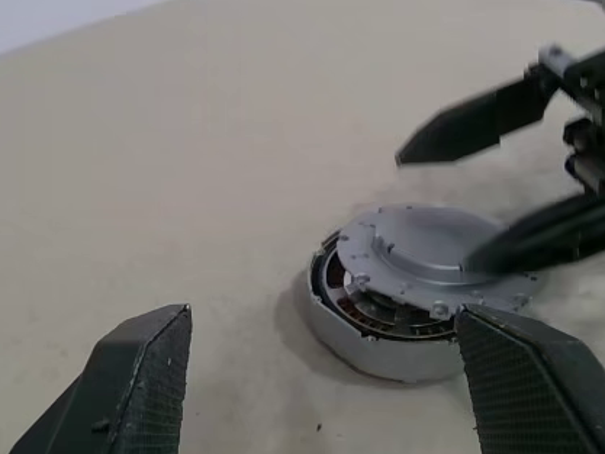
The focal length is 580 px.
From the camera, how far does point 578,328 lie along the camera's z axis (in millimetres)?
253

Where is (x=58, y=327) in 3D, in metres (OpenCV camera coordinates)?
(-0.125, 0.051, 0.285)

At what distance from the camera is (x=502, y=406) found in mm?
86

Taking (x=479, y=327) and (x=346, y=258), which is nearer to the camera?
(x=479, y=327)

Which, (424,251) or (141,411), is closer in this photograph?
(141,411)

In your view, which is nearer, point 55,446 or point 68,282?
point 55,446

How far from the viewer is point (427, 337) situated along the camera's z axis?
0.226 meters

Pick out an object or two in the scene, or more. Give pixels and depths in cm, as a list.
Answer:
- round grey lid (428, 244): 25.0 cm

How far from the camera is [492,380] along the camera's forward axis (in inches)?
3.56

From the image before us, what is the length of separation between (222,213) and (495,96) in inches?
6.68

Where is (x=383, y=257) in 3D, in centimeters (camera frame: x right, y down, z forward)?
(3.5, 1.3, 25.2)

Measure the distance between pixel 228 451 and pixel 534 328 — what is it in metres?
0.167

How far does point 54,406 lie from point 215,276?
0.795 ft

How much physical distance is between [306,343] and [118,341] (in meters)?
0.193

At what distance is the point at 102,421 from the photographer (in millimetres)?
64

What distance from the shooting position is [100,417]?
0.212ft

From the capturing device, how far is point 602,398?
68mm

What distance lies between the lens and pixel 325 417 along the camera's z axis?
230 mm
